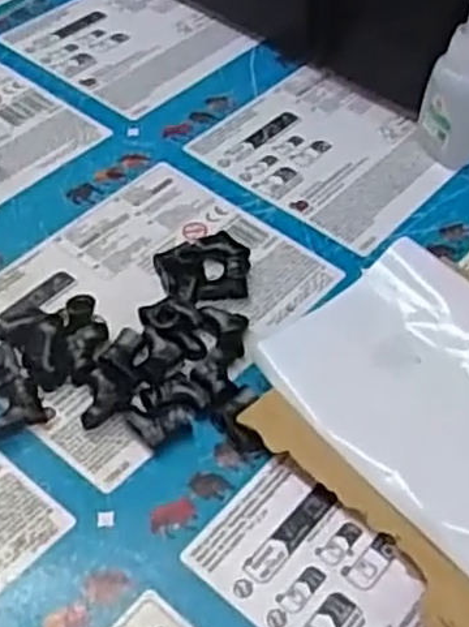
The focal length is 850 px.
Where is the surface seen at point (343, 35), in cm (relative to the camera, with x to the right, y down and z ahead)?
(5.8, -14.8, 44.1)

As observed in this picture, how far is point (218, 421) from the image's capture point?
12.05 inches

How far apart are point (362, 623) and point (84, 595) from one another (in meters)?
0.09

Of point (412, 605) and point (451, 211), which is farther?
point (451, 211)

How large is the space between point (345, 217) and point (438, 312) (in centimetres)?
7.4

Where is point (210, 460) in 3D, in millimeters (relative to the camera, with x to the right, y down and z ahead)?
(-8, 51, 296)

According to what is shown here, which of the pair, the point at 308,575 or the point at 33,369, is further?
the point at 33,369

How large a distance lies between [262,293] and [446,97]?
0.13m

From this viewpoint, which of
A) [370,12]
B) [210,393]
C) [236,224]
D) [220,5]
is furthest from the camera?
[220,5]

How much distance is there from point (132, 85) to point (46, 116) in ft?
0.15

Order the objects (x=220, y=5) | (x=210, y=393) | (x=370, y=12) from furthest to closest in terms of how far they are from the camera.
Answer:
(x=220, y=5), (x=370, y=12), (x=210, y=393)

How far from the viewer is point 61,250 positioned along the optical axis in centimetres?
36.2

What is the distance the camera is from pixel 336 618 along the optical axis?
0.26m

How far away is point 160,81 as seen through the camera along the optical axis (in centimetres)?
44.0

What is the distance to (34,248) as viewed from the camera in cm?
36.1

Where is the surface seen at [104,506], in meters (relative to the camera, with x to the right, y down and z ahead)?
(-0.042, 0.063, 0.287)

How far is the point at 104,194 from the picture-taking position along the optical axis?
0.39 metres

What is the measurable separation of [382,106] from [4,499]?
0.854 feet

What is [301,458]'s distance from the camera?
0.938ft

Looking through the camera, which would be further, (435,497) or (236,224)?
(236,224)

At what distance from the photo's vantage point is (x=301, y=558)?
0.898 feet

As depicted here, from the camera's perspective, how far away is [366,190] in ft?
1.26

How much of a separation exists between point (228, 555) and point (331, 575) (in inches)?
1.31
